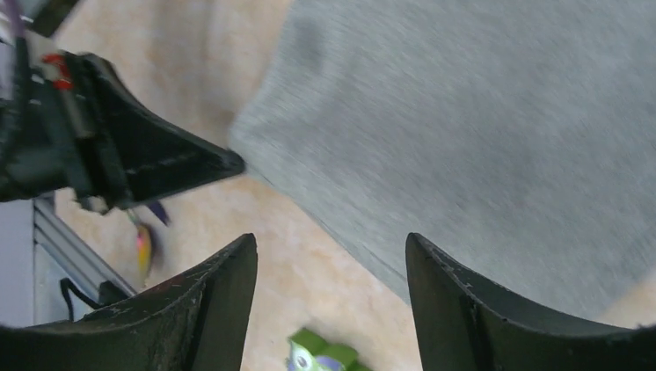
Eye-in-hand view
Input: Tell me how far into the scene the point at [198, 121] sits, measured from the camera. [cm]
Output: 33.9 centimetres
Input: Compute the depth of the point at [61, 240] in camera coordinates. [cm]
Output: 54.6 centimetres
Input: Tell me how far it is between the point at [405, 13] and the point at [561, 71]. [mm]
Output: 90 millimetres
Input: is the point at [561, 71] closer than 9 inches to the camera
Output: yes
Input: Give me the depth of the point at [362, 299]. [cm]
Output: 26.6 centimetres
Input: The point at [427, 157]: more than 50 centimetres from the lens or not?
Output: no
